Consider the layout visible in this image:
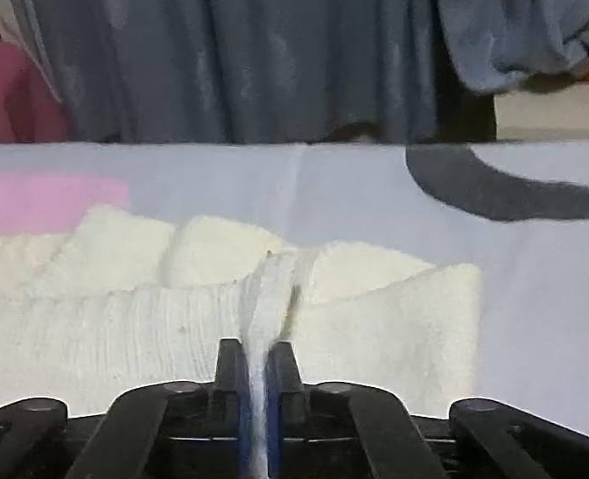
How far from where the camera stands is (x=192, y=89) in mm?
1153

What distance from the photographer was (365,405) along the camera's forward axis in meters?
0.095

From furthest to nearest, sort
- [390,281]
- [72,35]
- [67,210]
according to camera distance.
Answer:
1. [72,35]
2. [67,210]
3. [390,281]

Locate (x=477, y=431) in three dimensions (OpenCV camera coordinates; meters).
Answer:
(0.025, 0.026, 0.084)

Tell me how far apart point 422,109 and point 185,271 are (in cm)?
97.5

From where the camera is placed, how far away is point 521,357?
16.2 centimetres

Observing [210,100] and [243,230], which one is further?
[210,100]

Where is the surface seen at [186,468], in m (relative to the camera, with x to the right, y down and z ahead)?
(-0.016, 0.035, 0.094)

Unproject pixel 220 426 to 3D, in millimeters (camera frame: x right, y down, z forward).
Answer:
(-11, 29, 96)

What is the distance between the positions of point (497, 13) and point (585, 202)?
32.24 inches

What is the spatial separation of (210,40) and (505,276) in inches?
39.40

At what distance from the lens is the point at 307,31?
107.9 cm

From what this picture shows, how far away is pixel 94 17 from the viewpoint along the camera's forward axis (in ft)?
3.629

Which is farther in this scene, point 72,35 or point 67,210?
point 72,35

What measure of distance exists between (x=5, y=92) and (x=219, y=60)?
0.418 metres

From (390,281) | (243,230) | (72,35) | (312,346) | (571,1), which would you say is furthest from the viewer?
(72,35)

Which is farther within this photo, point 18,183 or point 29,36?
point 29,36

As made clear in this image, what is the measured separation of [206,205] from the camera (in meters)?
0.226

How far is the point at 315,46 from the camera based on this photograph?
109.9 centimetres

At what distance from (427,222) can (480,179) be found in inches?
1.27

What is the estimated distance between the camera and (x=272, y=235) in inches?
8.06

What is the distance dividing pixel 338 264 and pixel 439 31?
0.925 metres

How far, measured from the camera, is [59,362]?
159 millimetres
